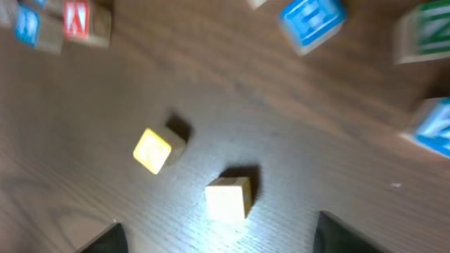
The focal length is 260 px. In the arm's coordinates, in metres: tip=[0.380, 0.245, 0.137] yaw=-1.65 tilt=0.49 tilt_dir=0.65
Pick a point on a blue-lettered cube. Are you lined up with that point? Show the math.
Blue-lettered cube: at (440, 128)
Spot straight below the gripper: (268, 173)
Error right in the picture ≈ 0.107 m
Error up in the picture ≈ 0.041 m
Picture right, in the arm's axes = (cos(yaw), sin(yaw)) = (cos(-1.65), sin(-1.65)) = (-0.079, -0.997)
Picture up, in the arm's axes = (-sin(yaw), cos(yaw)) = (0.997, -0.079)
Move = error right · picture right + error up · picture up = 0.107 · (-0.079, -0.997) + 0.041 · (0.997, -0.079) = (0.032, -0.110) m
New position = tip + move = (0.380, 0.245) + (0.032, -0.110) = (0.412, 0.135) m
Distance to move = √(0.032² + (-0.110)²) = 0.115 m
Lined up (within 0.02 m)? 0.115 ≥ 0.02, so no
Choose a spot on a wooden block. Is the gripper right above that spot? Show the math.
Wooden block: at (161, 145)
Spot straight below the gripper: (268, 173)
Error right in the picture ≈ -0.087 m
Error up in the picture ≈ 0.024 m
Picture right, in the arm's axes = (cos(yaw), sin(yaw)) = (cos(-1.65), sin(-1.65)) = (-0.079, -0.997)
Picture up, in the arm's axes = (-sin(yaw), cos(yaw)) = (0.997, -0.079)
Move = error right · picture right + error up · picture up = -0.087 · (-0.079, -0.997) + 0.024 · (0.997, -0.079) = (0.031, 0.085) m
New position = tip + move = (0.380, 0.245) + (0.031, 0.085) = (0.411, 0.330) m
Distance to move = √(0.031² + 0.085²) = 0.090 m
Lined up (within 0.02 m)? 0.090 ≥ 0.02, so no
